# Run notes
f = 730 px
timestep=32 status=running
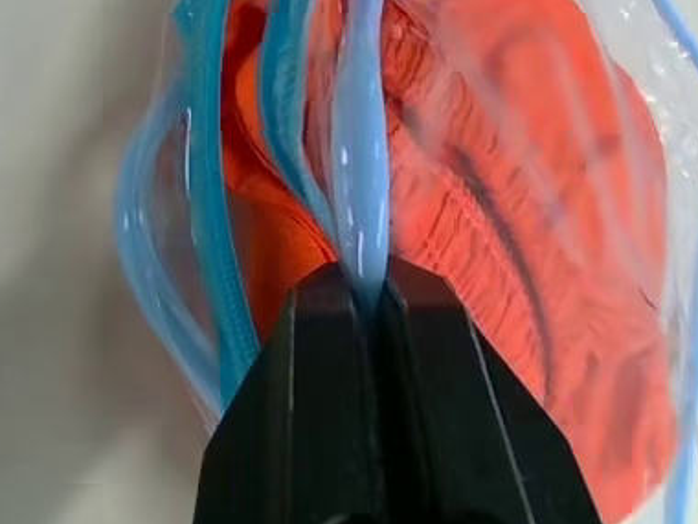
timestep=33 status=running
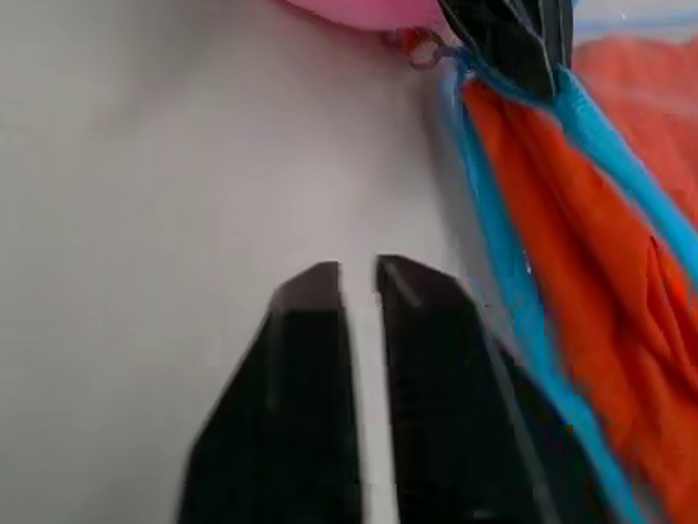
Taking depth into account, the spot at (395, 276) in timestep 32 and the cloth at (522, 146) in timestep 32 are 0.083 meters apart.
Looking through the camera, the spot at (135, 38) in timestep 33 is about 0.220 meters away.
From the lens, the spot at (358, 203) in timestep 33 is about 0.203 meters away.
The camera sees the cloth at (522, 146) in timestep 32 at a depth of 0.158 meters.
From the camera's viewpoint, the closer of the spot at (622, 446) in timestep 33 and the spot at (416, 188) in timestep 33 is the spot at (622, 446) in timestep 33.
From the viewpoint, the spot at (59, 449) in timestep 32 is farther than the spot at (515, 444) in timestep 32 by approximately 0.050 meters.
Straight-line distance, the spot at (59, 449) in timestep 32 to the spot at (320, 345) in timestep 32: 0.065 meters.
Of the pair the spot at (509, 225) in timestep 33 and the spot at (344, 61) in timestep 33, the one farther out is the spot at (344, 61) in timestep 33.
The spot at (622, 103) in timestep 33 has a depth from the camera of 0.215 meters.
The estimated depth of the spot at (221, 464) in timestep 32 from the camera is 0.063 meters.
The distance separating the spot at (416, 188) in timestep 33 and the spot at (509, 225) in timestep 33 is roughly 0.029 meters.
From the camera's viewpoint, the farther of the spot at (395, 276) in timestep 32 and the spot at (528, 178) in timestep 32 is the spot at (528, 178) in timestep 32.
